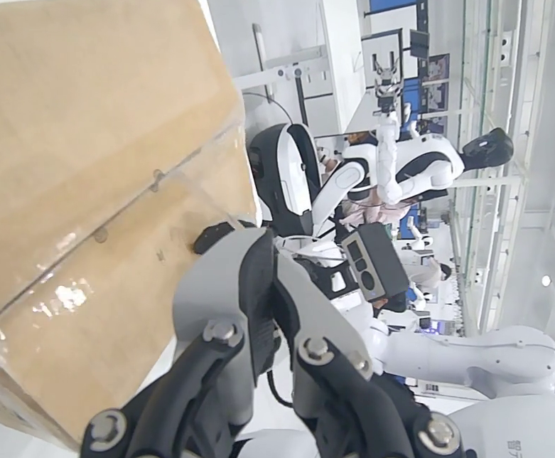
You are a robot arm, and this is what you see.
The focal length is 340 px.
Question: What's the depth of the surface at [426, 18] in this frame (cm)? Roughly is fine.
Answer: It's 568cm away.

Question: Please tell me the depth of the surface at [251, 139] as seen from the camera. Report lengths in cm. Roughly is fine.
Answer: It's 226cm away.

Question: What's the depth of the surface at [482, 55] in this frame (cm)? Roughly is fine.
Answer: I'd estimate 560cm.

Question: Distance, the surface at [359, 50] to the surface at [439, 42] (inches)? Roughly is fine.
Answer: Close to 188in.

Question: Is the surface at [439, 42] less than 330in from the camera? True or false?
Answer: true

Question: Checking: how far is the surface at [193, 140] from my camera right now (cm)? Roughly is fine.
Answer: Maybe 30cm.

